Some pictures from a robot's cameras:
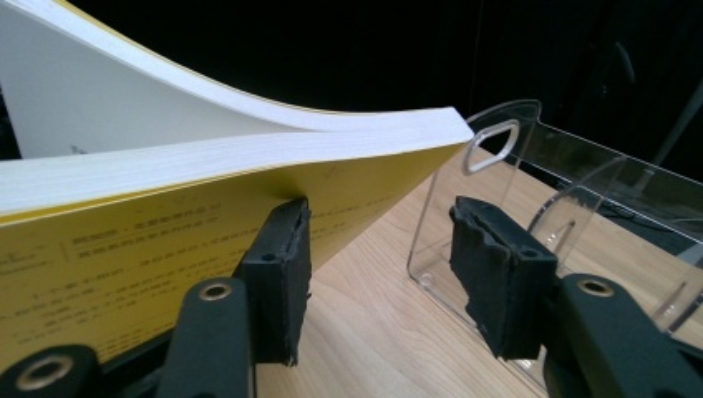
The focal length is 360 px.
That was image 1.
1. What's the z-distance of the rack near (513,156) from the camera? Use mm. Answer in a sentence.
Along the camera's viewing axis, the rack near (513,156) is 338 millimeters out.
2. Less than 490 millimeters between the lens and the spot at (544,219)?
Yep.
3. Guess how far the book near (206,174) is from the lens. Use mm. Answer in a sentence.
The book near (206,174) sits 95 millimeters from the camera.
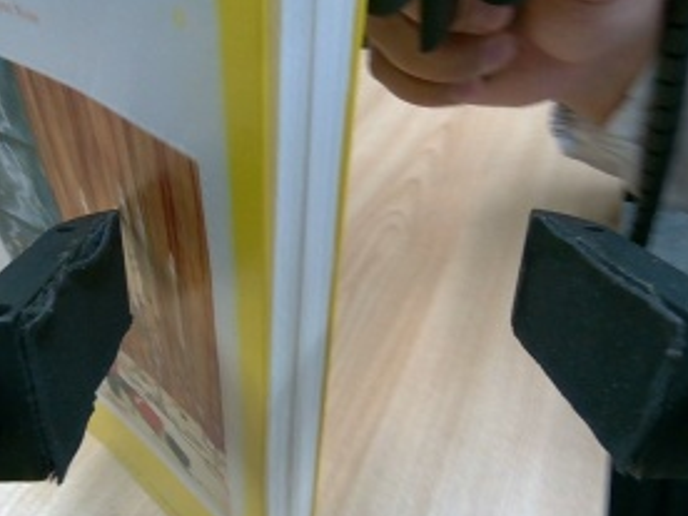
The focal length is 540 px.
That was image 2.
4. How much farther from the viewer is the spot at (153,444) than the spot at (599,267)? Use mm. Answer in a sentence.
In this image, the spot at (153,444) is behind the spot at (599,267) by roughly 76 millimeters.
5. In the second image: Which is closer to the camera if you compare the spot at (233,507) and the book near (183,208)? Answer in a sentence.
Looking at the spot at (233,507) and the book near (183,208), what sits nearer the lens is the book near (183,208).
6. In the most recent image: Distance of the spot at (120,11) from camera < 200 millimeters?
Yep.
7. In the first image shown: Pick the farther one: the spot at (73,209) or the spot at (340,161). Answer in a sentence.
Of the spot at (73,209) and the spot at (340,161), the one farther from the camera is the spot at (340,161).
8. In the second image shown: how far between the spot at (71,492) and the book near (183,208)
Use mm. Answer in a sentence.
The distance from the spot at (71,492) to the book near (183,208) is 153 millimeters.
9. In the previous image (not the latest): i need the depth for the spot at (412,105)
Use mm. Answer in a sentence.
The depth of the spot at (412,105) is 1555 millimeters.
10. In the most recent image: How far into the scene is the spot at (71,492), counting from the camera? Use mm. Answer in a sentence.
The depth at the spot at (71,492) is 182 millimeters.
